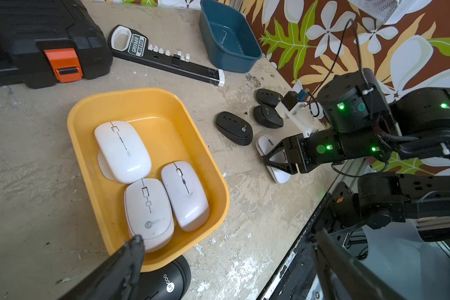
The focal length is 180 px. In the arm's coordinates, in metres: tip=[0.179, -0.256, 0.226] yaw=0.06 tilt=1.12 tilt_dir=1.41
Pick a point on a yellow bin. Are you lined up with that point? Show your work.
Yellow bin: pixel (150, 107)
Going straight down, the gripper lands at: (174, 262)
Offset right in the picture ≈ -0.089 m
Offset up in the picture ≈ 0.233 m
Picture right, in the arm's axes = (cos(yaw), sin(yaw)) = (cos(0.06), sin(0.06)) = (0.998, 0.060)
Picture up, in the arm's axes = (-sin(yaw), cos(yaw)) = (-0.060, 0.998)
Move = offset right * picture right + offset up * picture up = -0.089 * (0.998, 0.060) + 0.233 * (-0.060, 0.998) = (-0.103, 0.227) m
New position = tip + move = (0.179, -0.256) + (-0.103, 0.227) = (0.076, -0.029) m
Length of the move = sqrt((-0.103)^2 + 0.227^2) = 0.249 m
Lined up (within 0.02 m)? 0.249 >= 0.02, so no
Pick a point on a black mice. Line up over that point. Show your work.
Black mice: pixel (267, 117)
Going straight down, the gripper lands at: (174, 262)
Offset right in the picture ≈ 0.180 m
Offset up in the picture ≈ 0.307 m
Picture right, in the arm's axes = (cos(yaw), sin(yaw)) = (cos(0.06), sin(0.06)) = (0.998, 0.060)
Picture up, in the arm's axes = (-sin(yaw), cos(yaw)) = (-0.060, 0.998)
Move = offset right * picture right + offset up * picture up = 0.180 * (0.998, 0.060) + 0.307 * (-0.060, 0.998) = (0.161, 0.317) m
New position = tip + move = (0.179, -0.256) + (0.161, 0.317) = (0.340, 0.061) m
Length of the move = sqrt(0.161^2 + 0.317^2) = 0.356 m
Lined up already (within 0.02 m)? 0.356 >= 0.02, so no
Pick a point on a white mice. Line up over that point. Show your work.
White mice: pixel (148, 210)
Going straight down, the gripper lands at: (174, 262)
Offset right in the picture ≈ -0.048 m
Offset up in the picture ≈ 0.058 m
Picture right, in the arm's axes = (cos(yaw), sin(yaw)) = (cos(0.06), sin(0.06)) = (0.998, 0.060)
Picture up, in the arm's axes = (-sin(yaw), cos(yaw)) = (-0.060, 0.998)
Move = offset right * picture right + offset up * picture up = -0.048 * (0.998, 0.060) + 0.058 * (-0.060, 0.998) = (-0.051, 0.055) m
New position = tip + move = (0.179, -0.256) + (-0.051, 0.055) = (0.128, -0.201) m
Length of the move = sqrt((-0.051)^2 + 0.055^2) = 0.075 m
Lined up already (within 0.02 m)? 0.075 >= 0.02, so no
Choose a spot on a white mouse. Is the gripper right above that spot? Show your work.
White mouse: pixel (123, 159)
Going straight down, the gripper lands at: (174, 262)
Offset right in the picture ≈ -0.099 m
Offset up in the picture ≈ 0.123 m
Picture right, in the arm's axes = (cos(yaw), sin(yaw)) = (cos(0.06), sin(0.06)) = (0.998, 0.060)
Picture up, in the arm's axes = (-sin(yaw), cos(yaw)) = (-0.060, 0.998)
Move = offset right * picture right + offset up * picture up = -0.099 * (0.998, 0.060) + 0.123 * (-0.060, 0.998) = (-0.106, 0.117) m
New position = tip + move = (0.179, -0.256) + (-0.106, 0.117) = (0.073, -0.139) m
Length of the move = sqrt((-0.106)^2 + 0.117^2) = 0.158 m
Lined up (within 0.02 m)? 0.158 >= 0.02, so no
